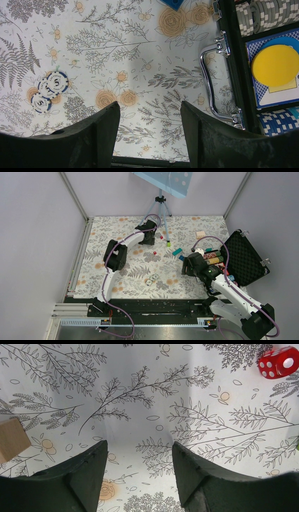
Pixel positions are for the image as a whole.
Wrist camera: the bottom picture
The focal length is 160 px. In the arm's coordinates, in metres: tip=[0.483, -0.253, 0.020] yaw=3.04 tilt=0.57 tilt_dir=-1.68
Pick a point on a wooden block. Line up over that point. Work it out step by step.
Wooden block: at (1, 440)
Where the gripper would land: (138, 441)
Gap right in the picture ≈ -0.111 m
Gap up in the picture ≈ 0.011 m
Picture right, in the arm's axes = (cos(yaw), sin(yaw)) = (cos(3.04), sin(3.04)) = (-0.995, 0.101)
Picture up, in the arm's axes = (-sin(yaw), cos(yaw)) = (-0.101, -0.995)
Move = gap right × picture right + gap up × picture up = -0.111 × (-0.995, 0.101) + 0.011 × (-0.101, -0.995) = (0.109, -0.022) m
Goal = tip + move = (0.483, -0.253) + (0.109, -0.022) = (0.592, -0.275) m
Distance to move = √(0.109² + (-0.022)²) = 0.111 m
Lined up already (within 0.02 m)? 0.111 ≥ 0.02, so no
